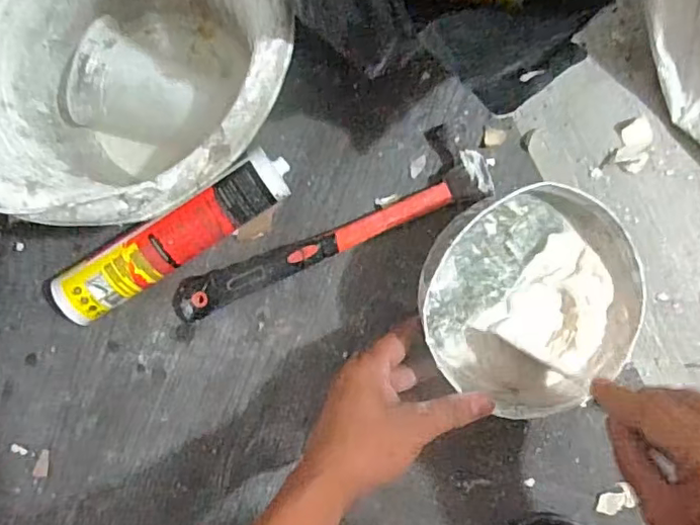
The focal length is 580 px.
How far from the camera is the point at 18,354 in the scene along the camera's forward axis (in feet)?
1.731

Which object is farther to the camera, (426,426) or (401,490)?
(401,490)

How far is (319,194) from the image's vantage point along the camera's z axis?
52.6 cm

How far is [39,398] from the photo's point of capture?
0.527m

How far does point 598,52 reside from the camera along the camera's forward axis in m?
0.524

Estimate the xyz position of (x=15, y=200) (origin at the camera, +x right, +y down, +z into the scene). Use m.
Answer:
(-0.215, -0.039, 0.371)

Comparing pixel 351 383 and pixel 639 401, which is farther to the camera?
pixel 351 383

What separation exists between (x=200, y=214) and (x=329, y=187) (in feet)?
0.387

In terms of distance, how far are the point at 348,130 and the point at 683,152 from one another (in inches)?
11.34

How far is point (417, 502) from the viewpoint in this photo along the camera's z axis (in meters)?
0.504

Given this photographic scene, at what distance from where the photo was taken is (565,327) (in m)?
0.484

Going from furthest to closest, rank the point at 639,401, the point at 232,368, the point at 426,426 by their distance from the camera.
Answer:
the point at 232,368 > the point at 426,426 > the point at 639,401

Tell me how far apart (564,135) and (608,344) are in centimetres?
18.4

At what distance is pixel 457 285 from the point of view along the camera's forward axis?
463mm

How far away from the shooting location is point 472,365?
47.6 centimetres

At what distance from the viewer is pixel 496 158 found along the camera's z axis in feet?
1.705

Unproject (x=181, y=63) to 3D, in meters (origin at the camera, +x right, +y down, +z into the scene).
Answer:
(-0.151, -0.176, 0.520)

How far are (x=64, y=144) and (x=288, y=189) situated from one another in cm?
18.9

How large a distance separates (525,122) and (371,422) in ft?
0.964

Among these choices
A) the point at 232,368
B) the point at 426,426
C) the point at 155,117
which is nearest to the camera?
the point at 426,426

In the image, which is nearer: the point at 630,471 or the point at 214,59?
the point at 630,471

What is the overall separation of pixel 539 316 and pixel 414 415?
0.141m

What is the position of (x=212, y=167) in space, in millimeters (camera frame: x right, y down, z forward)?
(-87, -60, 369)
